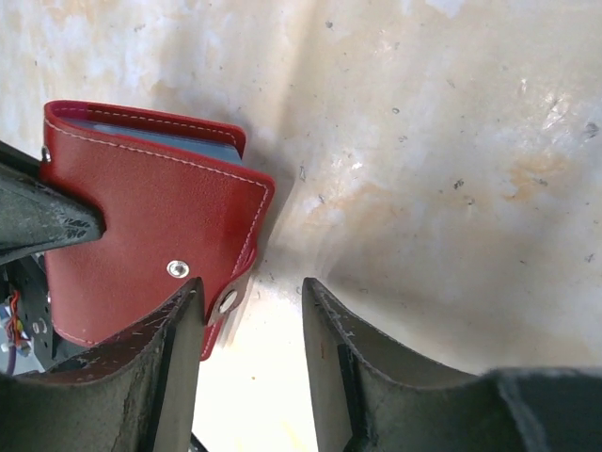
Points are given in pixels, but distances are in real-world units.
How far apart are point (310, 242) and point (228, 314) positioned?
6.5 cm

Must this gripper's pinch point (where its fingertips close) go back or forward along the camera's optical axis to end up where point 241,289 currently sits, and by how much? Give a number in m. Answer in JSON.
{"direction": "forward", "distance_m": 0.026}

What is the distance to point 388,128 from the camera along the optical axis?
128 millimetres

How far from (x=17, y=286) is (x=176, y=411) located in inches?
13.66

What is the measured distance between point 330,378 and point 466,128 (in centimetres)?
7.6

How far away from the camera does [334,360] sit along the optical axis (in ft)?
0.271

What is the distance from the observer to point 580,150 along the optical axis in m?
0.102

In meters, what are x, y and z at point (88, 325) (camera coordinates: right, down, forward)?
(-0.093, 0.044, 0.170)

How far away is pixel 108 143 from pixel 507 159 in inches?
4.72

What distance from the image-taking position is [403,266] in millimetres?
134

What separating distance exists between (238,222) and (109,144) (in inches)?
2.03

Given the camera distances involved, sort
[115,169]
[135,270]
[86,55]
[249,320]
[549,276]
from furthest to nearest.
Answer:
[86,55], [249,320], [135,270], [115,169], [549,276]

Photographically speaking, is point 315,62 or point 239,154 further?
point 239,154

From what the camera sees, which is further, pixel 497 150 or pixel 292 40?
pixel 292 40

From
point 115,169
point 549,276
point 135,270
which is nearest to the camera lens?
point 549,276

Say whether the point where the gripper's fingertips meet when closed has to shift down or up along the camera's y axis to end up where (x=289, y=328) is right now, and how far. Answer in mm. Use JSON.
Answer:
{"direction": "down", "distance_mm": 21}

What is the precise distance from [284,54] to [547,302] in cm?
11.2

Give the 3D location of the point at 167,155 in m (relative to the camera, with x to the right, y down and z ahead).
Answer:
(-0.045, -0.024, 0.135)

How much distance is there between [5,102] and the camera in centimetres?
30.3

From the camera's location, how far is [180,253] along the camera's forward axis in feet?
0.505

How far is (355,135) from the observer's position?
13.5 cm

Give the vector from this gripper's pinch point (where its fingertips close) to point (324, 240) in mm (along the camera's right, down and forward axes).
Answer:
(26, -16, 3)

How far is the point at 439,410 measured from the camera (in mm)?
43

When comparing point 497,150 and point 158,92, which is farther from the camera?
point 158,92

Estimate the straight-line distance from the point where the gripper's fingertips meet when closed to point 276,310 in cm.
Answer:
3.0

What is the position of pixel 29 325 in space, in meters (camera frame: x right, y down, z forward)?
(-0.251, 0.092, 0.352)

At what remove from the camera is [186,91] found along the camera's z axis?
0.581 ft
